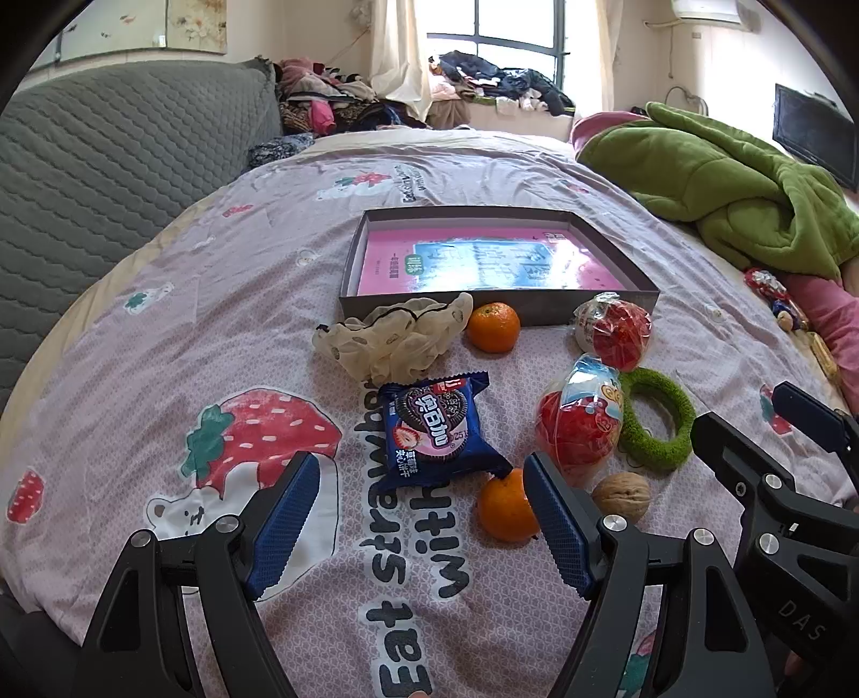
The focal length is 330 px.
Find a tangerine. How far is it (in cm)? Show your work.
Pixel: (493, 328)
Endpoints: (484, 351), (503, 303)
Apparent span = sqrt((503 - 484)^2 + (351 - 303)^2) = 52 px
Actual span ≈ 3.9 cm
Depth = focal length * actual span / apparent span = 330 * 3.9 / 52 = 24.8 cm
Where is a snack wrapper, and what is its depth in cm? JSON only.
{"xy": [580, 413], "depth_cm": 14.8}
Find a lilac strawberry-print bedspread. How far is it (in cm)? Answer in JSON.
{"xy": [183, 403], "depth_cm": 20.6}
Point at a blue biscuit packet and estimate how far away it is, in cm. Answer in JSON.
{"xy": [436, 442], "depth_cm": 16.7}
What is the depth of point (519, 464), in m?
0.180
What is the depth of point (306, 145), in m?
1.167
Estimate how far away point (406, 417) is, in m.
0.179
